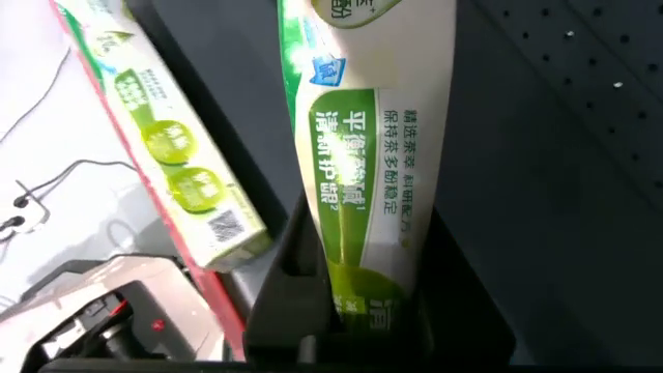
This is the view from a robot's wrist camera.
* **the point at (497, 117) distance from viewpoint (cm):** 27.0
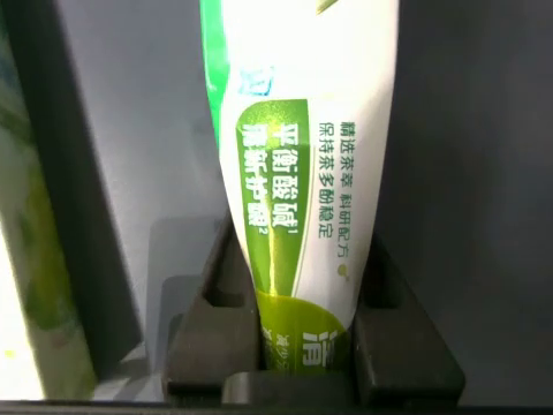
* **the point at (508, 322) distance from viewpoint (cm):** 18.7
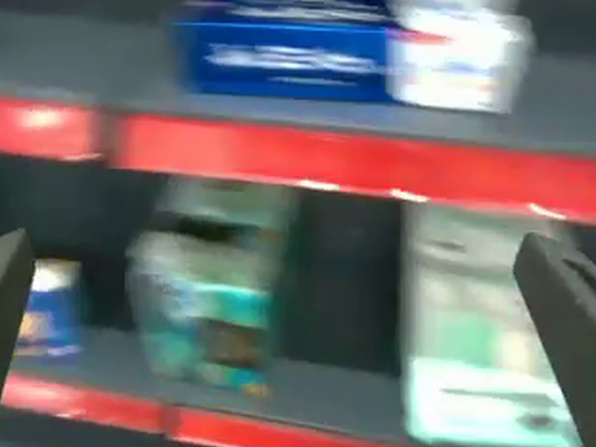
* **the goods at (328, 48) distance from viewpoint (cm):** 45.7
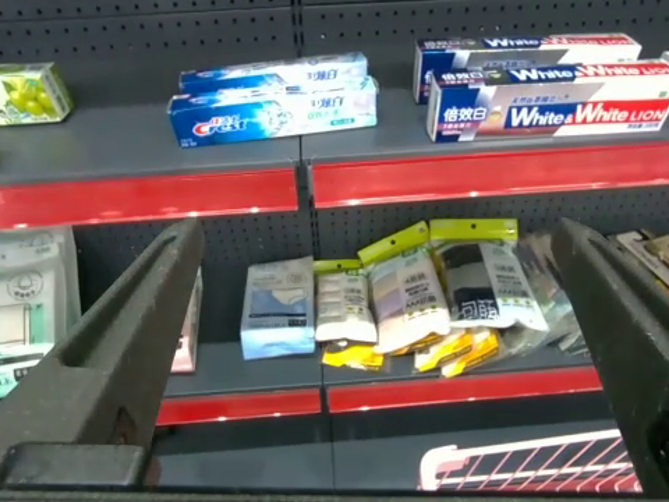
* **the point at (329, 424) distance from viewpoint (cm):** 106.8
